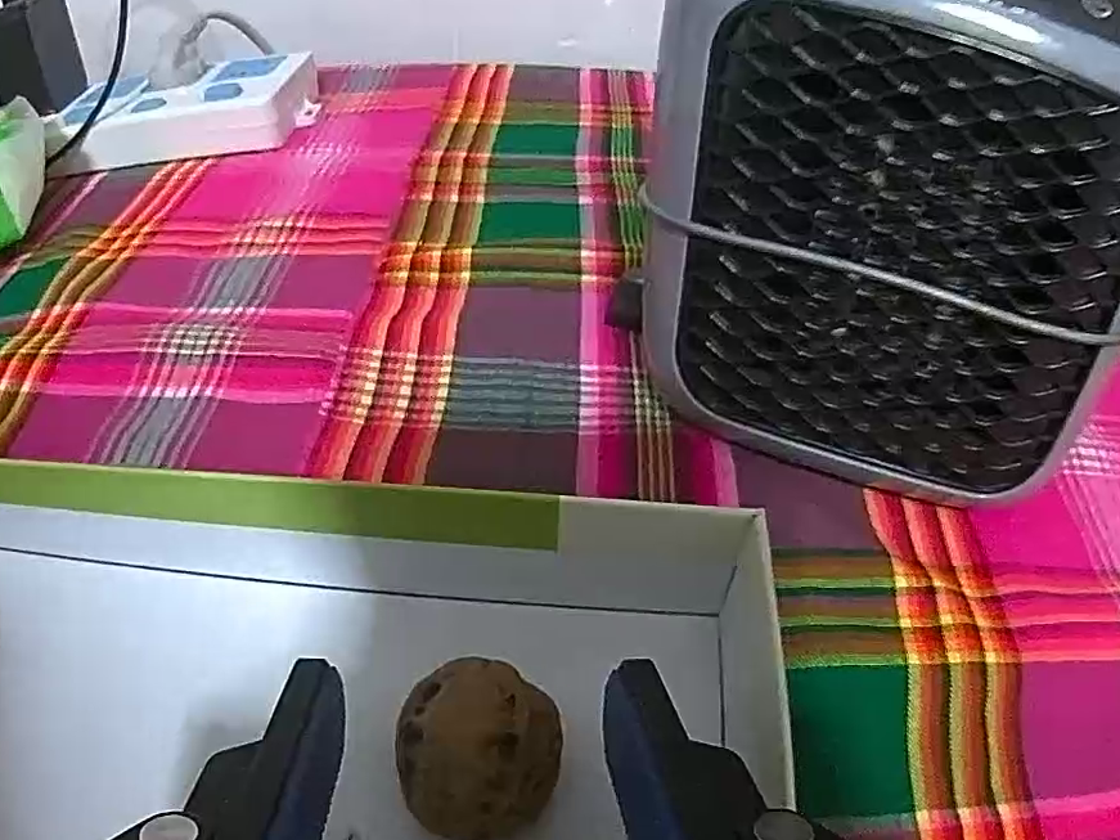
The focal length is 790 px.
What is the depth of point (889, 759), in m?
0.137
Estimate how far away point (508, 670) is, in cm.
13.1
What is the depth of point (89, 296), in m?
0.256
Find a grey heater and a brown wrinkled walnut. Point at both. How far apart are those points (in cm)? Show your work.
Grey heater: at (918, 138), depth ≈ 11.7 cm
Brown wrinkled walnut: at (475, 736), depth ≈ 12.2 cm
Difference in the image plane ≈ 13.1 cm
Depth difference = 12.2 − 11.7 = 0.5 cm
Total distance = √(difference in the image plane² + depth difference²) = √(13.1² + 0.5²) = 13.1 cm
